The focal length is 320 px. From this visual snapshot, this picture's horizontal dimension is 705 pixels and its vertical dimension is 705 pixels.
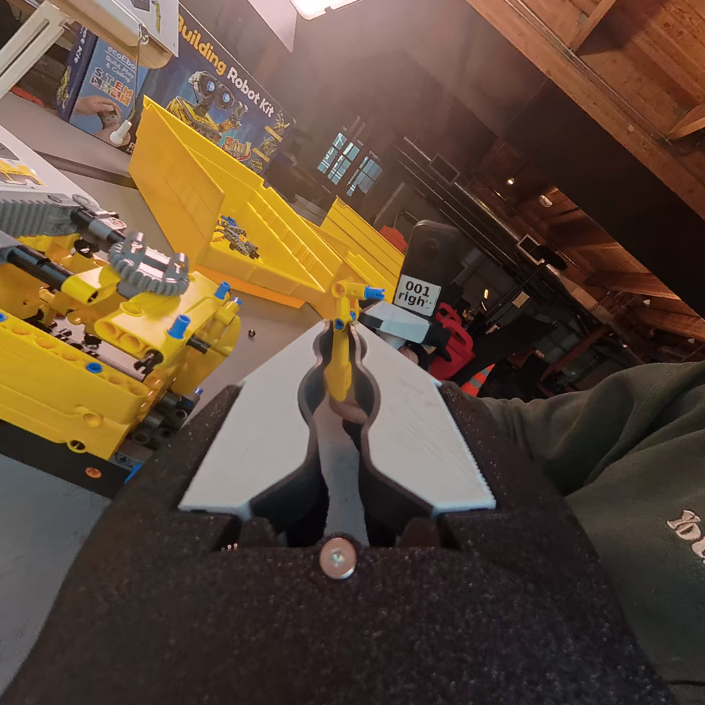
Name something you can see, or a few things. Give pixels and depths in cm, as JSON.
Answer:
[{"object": "toy kit box", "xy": [222, 102], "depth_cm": 55.5}, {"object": "green sleeve", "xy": [623, 449], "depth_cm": 29.9}]

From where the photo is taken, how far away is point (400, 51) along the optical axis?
3.727 meters

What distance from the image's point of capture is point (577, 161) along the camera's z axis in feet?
11.179

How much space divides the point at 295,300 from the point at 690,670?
477mm

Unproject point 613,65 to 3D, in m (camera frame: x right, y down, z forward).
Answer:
(2.396, -2.633, 3.009)

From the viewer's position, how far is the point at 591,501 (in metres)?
0.261

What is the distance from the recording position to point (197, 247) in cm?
34.2

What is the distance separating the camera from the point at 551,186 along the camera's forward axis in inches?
185.25

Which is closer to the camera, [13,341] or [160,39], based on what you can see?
[13,341]

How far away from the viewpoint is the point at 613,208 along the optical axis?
11.309 ft

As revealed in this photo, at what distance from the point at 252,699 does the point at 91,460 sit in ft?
0.472

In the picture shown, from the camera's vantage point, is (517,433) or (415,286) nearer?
(415,286)

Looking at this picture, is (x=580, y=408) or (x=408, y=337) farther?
(x=580, y=408)

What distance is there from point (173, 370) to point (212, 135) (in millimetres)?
625

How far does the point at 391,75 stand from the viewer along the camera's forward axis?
13.363 ft

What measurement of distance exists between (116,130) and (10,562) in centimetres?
62.3

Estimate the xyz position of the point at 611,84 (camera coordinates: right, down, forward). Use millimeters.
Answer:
(2407, -2489, 3043)

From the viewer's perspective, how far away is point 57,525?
0.130m
